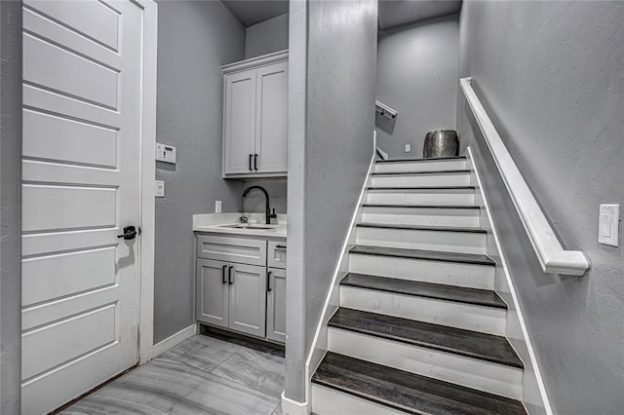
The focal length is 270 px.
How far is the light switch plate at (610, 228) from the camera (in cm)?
66.5
